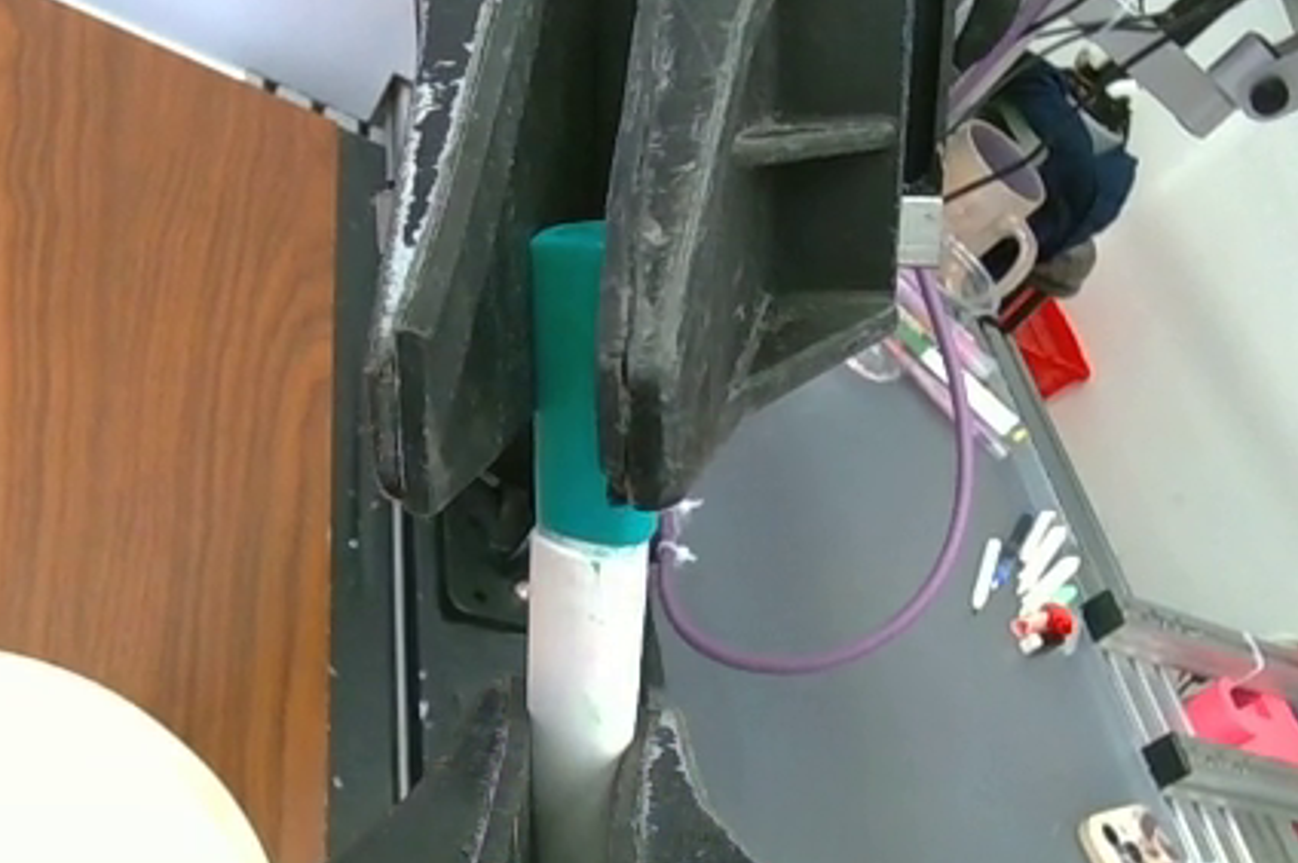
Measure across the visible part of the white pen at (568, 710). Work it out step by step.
Actual size ≈ 1.2 cm
Endpoints: (527, 710), (637, 712)
Apparent size = √((637 - 527)² + (712 - 710)²) = 110 px
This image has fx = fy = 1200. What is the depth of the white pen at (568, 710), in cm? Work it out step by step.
Distance from the camera = focal length · actual size / apparent size = 1200 · 1.2 / 110 = 13.1 cm
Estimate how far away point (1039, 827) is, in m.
0.664
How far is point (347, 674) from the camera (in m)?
0.470
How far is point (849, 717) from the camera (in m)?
0.625
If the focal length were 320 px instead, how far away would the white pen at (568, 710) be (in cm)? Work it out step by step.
Distance from the camera = focal length · actual size / apparent size = 320 · 1.2 / 110 = 3.5 cm
